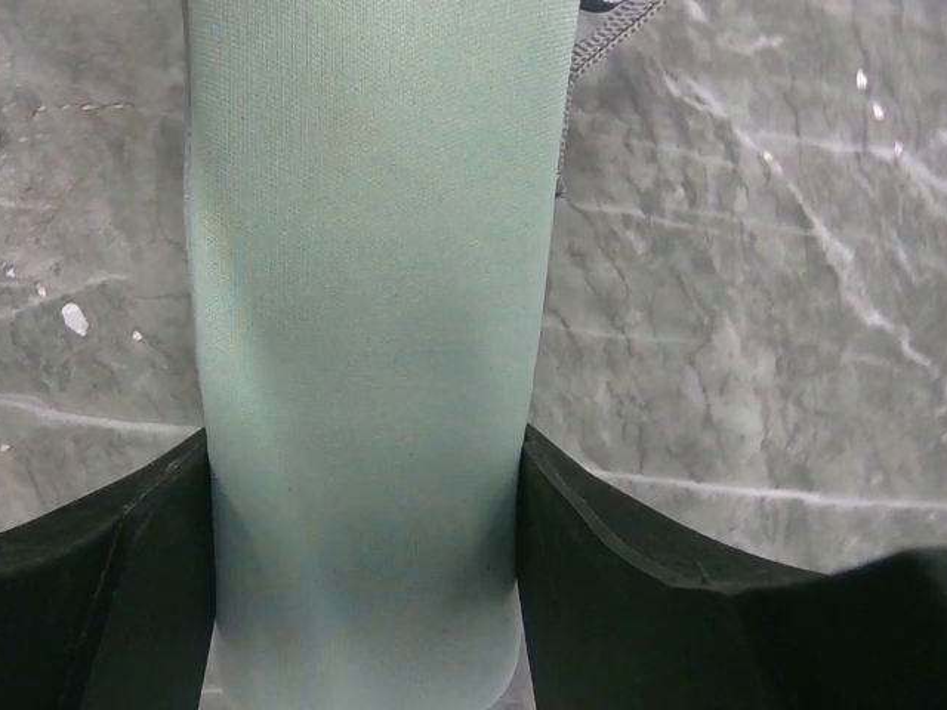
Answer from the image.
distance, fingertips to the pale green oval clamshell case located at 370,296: 5 centimeters
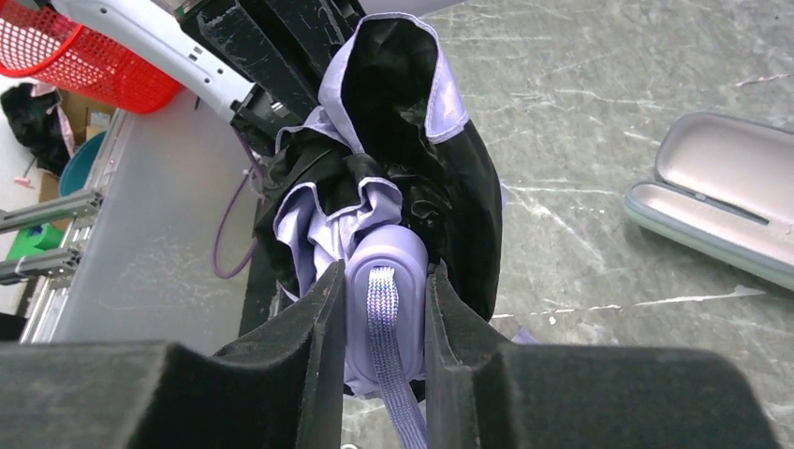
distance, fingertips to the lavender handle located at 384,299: 3 centimeters
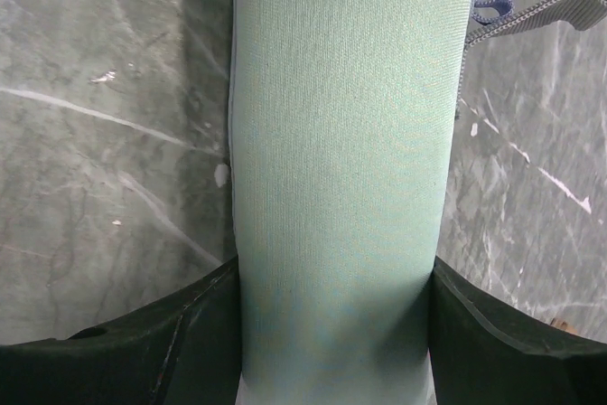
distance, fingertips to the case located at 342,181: 5 centimeters
